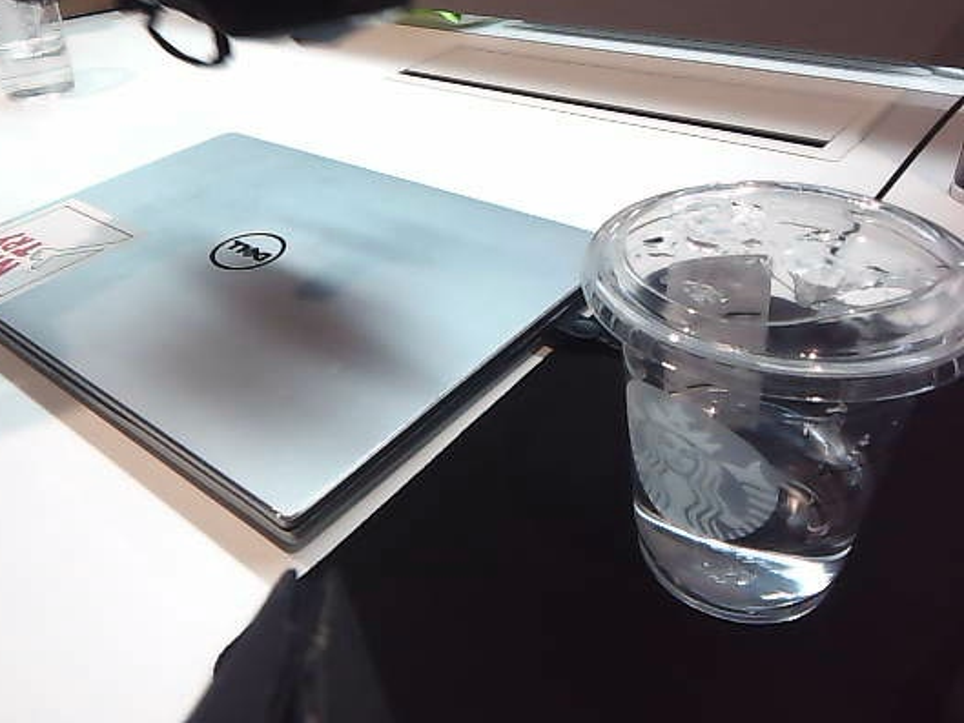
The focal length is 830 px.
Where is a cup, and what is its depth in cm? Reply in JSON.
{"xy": [784, 317], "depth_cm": 20.5}
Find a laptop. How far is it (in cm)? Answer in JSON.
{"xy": [277, 314], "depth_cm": 38.7}
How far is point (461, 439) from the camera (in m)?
0.32
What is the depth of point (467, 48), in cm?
81.6
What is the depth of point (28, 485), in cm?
33.1
